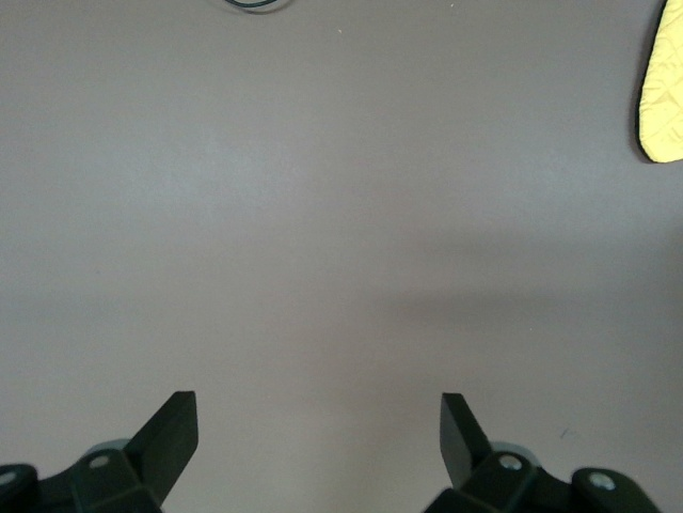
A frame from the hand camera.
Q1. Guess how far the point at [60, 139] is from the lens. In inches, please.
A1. 22.9 in, roughly.

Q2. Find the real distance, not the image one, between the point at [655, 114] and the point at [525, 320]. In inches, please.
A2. I get 13.0 in.

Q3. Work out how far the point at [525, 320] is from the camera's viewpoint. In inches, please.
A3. About 24.2 in.

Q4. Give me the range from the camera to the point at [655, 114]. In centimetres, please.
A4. Looks like 56.1 cm.

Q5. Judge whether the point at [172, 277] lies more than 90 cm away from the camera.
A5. No.

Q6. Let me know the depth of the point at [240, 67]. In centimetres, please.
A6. The depth is 57.0 cm.

